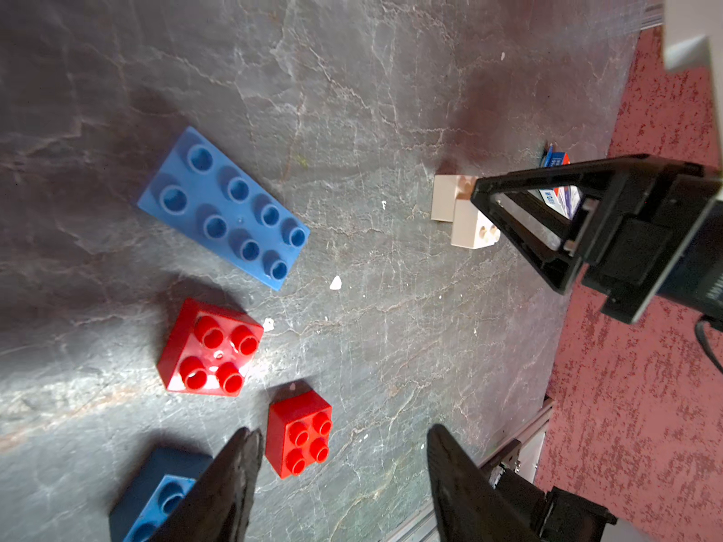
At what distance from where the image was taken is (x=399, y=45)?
0.610ft

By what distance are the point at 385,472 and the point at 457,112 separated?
28.8cm

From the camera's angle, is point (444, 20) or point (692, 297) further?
point (444, 20)

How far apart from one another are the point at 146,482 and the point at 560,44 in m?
0.496

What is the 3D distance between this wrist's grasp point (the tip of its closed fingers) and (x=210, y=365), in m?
0.064

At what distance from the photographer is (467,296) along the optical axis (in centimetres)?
31.7

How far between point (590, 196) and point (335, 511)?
0.258 m

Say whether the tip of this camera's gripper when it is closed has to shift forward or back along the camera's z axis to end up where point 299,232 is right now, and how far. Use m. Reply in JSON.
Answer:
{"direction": "forward", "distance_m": 0.043}

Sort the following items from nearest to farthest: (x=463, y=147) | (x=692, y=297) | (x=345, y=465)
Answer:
(x=692, y=297) → (x=345, y=465) → (x=463, y=147)

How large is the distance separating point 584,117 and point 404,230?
41.2cm

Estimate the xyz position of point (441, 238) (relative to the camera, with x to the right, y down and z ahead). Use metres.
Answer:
(0.066, -0.025, 0.260)

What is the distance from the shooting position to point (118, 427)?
119 millimetres

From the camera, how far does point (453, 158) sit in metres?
0.250

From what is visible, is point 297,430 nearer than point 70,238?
No

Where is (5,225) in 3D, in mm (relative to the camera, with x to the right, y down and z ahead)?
(-110, -13, 87)

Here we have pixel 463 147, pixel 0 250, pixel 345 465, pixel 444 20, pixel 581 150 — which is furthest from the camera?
pixel 581 150

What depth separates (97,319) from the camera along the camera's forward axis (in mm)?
108

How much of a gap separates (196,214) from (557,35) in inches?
16.35

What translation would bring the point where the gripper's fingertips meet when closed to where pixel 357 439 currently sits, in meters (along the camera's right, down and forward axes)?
(0.002, 0.071, 0.140)

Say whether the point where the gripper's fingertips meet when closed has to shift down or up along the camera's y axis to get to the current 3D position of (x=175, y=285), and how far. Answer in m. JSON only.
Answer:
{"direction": "up", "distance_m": 0.044}

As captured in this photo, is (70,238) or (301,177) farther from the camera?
(301,177)

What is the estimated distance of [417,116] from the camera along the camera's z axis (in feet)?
0.687

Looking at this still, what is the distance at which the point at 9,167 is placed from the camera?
85mm

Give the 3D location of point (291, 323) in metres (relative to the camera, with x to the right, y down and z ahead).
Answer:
(-0.040, 0.028, 0.170)

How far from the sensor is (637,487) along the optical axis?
0.612 meters

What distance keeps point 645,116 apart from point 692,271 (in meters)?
0.654

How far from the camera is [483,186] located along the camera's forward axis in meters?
0.205
